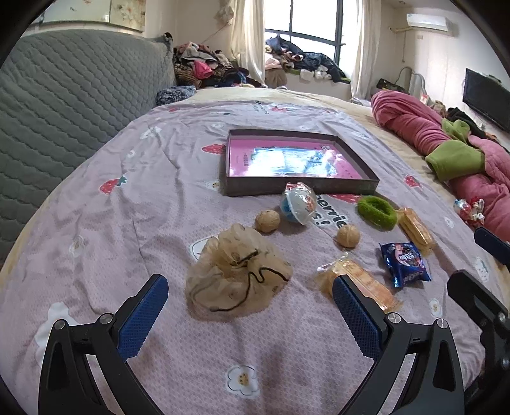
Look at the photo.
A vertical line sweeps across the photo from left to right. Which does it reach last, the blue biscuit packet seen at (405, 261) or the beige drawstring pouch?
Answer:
the blue biscuit packet
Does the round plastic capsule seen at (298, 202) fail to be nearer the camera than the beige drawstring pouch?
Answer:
yes
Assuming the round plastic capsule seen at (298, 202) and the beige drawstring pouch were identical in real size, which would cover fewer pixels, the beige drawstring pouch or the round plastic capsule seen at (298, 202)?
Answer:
the round plastic capsule
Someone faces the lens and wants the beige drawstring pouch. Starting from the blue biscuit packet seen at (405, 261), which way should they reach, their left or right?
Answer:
right
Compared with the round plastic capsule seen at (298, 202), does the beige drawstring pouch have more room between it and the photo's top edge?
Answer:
yes
